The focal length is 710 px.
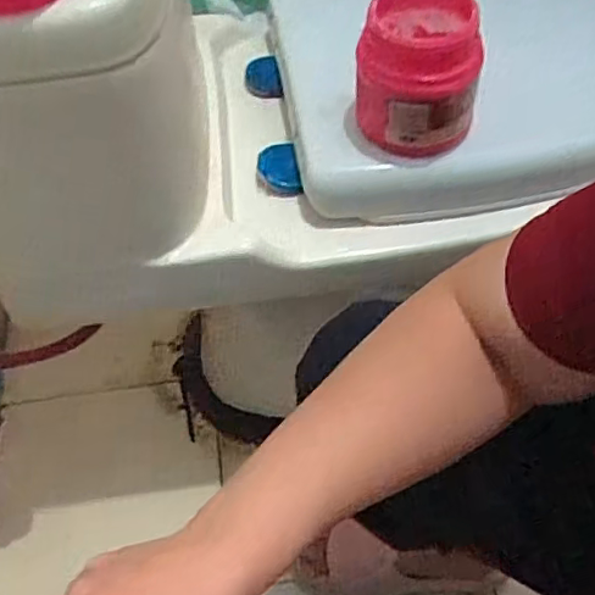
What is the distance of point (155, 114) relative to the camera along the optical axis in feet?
1.664

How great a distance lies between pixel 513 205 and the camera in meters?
0.631

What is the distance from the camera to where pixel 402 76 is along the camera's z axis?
0.536m

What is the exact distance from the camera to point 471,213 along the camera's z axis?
630 mm

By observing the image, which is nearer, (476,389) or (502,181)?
(476,389)

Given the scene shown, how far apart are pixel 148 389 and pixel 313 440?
0.674m

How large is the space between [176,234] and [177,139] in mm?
90

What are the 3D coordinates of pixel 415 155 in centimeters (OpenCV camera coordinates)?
(10.0, -12.1, 59.9)

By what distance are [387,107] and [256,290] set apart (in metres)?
0.191

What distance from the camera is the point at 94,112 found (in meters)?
0.480

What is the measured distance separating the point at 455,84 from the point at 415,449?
12.19 inches

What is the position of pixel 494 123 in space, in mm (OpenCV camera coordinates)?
(165, -146, 589)

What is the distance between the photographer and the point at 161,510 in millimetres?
910

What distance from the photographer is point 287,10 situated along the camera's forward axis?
2.485 ft

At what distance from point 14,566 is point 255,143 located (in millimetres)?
597

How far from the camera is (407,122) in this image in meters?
0.573

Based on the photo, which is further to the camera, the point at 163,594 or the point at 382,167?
the point at 382,167

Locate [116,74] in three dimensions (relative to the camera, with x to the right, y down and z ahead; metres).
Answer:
(-0.117, -0.144, 0.458)

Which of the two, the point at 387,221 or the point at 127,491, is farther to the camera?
the point at 127,491

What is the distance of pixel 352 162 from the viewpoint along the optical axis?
0.615 m

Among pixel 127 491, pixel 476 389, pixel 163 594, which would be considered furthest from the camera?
pixel 127 491

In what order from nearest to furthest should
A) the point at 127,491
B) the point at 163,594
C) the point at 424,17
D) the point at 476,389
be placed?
the point at 163,594 < the point at 476,389 < the point at 424,17 < the point at 127,491

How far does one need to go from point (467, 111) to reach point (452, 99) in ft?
0.069
